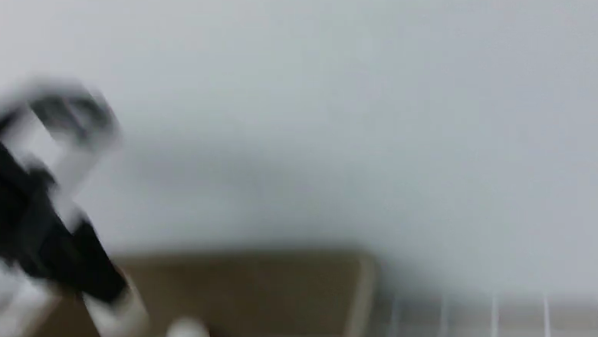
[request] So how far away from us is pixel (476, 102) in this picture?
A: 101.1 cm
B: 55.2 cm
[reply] B
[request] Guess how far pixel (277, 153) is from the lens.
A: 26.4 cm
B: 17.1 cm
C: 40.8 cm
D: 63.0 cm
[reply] D
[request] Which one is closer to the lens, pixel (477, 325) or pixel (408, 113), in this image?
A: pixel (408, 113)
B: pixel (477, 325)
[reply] A
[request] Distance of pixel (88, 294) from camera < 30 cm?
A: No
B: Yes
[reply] A
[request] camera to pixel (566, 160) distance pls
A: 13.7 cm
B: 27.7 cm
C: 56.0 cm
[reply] C
